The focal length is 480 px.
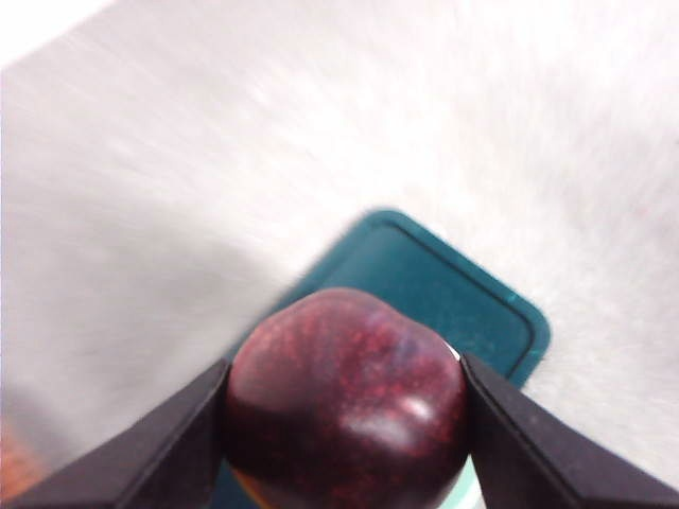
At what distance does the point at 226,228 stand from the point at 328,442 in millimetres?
309

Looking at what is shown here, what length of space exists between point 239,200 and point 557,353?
270 mm

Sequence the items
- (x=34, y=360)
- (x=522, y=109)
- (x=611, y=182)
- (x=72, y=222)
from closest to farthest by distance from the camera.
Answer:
(x=34, y=360) < (x=72, y=222) < (x=611, y=182) < (x=522, y=109)

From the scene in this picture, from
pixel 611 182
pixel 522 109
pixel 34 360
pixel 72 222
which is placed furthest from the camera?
pixel 522 109

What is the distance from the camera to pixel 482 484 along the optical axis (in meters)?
0.108

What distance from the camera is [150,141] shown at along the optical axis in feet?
1.385

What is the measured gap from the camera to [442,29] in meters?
0.502

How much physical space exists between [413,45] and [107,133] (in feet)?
0.994

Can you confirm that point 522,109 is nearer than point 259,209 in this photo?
No

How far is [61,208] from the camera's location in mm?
388

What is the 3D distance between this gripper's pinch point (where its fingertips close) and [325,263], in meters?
0.246

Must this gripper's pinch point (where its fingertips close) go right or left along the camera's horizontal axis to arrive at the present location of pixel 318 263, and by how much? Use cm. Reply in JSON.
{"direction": "left", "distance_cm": 2.3}

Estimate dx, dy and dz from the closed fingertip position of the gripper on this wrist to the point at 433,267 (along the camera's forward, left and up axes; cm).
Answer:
(24.6, -6.5, 2.0)

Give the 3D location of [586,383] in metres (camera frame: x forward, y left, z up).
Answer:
(0.335, -0.165, -0.089)

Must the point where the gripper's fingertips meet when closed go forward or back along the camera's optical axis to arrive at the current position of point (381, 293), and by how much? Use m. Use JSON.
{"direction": "forward", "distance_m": 0.236}

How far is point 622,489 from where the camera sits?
0.068 m

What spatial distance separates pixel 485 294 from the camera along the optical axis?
0.360 m

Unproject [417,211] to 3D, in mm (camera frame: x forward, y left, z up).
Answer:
(396, -58, 36)

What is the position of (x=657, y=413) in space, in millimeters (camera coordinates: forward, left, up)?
(327, -209, -107)

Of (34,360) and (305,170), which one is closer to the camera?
(34,360)

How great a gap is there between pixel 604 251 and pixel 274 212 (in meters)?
0.265

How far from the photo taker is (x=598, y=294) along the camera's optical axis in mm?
366

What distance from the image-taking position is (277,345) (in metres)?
0.107

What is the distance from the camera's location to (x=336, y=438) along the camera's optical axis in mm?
95

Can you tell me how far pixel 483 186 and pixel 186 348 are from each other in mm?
270

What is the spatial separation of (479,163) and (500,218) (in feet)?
0.188

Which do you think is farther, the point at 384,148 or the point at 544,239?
the point at 384,148
